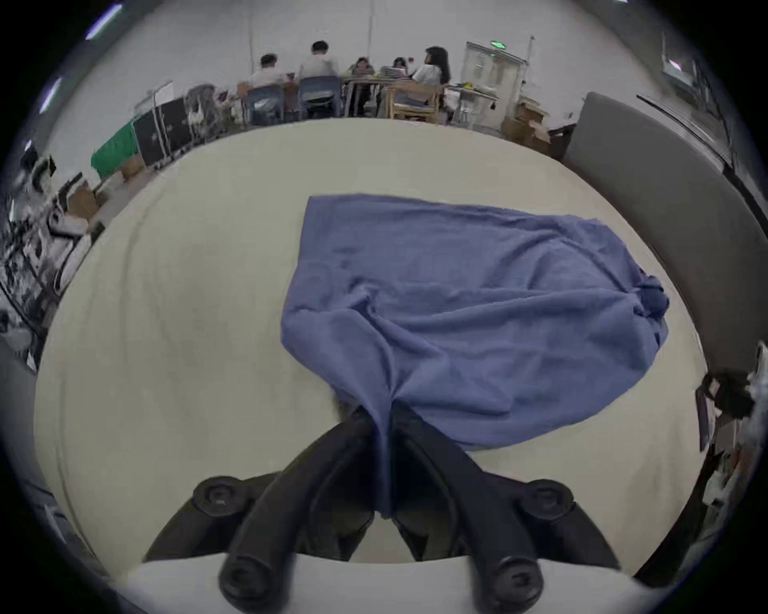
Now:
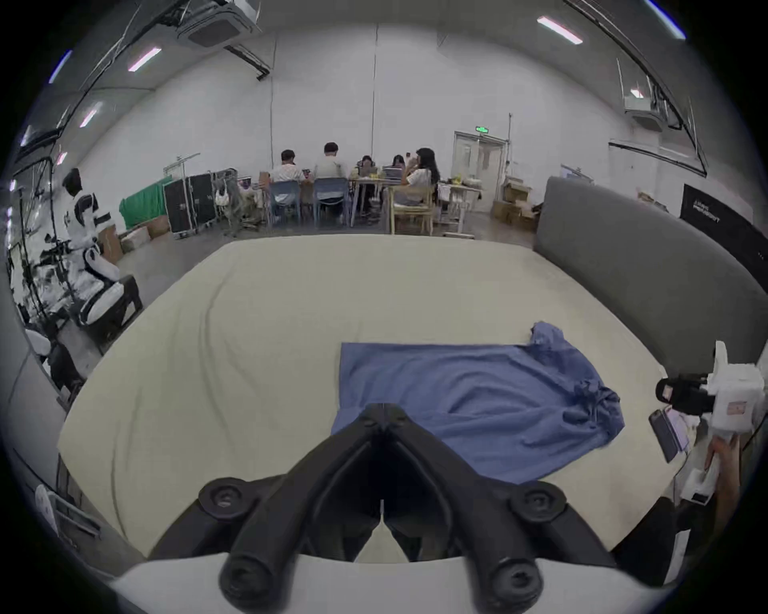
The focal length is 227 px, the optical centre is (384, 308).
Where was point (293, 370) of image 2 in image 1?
[221, 288]
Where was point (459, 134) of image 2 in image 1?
[472, 45]
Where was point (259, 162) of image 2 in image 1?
[237, 75]
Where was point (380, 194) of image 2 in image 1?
[377, 97]
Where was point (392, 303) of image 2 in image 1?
[398, 179]
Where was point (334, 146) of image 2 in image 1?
[323, 45]
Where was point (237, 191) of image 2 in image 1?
[212, 105]
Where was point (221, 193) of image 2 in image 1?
[194, 111]
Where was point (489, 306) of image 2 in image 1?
[535, 204]
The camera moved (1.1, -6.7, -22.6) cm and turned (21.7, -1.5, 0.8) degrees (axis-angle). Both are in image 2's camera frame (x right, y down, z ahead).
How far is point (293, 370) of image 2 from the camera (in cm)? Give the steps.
In image 1: (221, 288)
Lens distortion: too large to triangulate
Depth ≈ 43.5 cm
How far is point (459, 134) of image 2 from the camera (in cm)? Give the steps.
In image 1: (472, 45)
Lens distortion: too large to triangulate
Depth ≈ 464.0 cm
